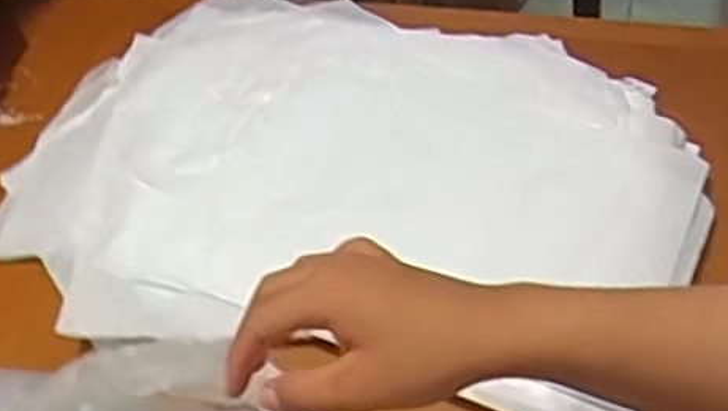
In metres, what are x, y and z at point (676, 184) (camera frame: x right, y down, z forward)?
(0.225, -0.015, 0.684)

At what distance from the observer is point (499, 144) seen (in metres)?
0.728

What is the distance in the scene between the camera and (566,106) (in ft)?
2.459

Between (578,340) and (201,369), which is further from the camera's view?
(201,369)

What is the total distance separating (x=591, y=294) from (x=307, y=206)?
0.342 m

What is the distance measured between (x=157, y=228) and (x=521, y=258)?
10.81 inches

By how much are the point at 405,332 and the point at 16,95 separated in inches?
23.88

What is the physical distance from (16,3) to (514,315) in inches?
28.31

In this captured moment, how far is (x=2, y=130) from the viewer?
2.873 feet

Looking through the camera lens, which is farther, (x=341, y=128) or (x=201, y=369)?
(x=341, y=128)

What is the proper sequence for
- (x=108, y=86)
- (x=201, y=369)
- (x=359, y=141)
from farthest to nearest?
(x=108, y=86)
(x=359, y=141)
(x=201, y=369)

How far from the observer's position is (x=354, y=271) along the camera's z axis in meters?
0.438

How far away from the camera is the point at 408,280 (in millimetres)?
444

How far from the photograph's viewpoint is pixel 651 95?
778 millimetres

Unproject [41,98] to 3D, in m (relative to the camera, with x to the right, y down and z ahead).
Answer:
(-0.288, -0.097, 0.892)

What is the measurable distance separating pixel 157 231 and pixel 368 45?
0.240 meters

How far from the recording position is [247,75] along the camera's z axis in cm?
83.4

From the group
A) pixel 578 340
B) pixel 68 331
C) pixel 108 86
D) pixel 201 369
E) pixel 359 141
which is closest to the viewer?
pixel 578 340

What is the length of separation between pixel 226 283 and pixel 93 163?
0.573 ft

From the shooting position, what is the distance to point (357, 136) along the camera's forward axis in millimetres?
760

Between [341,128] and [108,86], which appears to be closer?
[341,128]

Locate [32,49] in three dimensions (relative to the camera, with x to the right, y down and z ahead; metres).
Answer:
(-0.310, -0.147, 0.932)

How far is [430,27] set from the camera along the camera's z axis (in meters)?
0.849
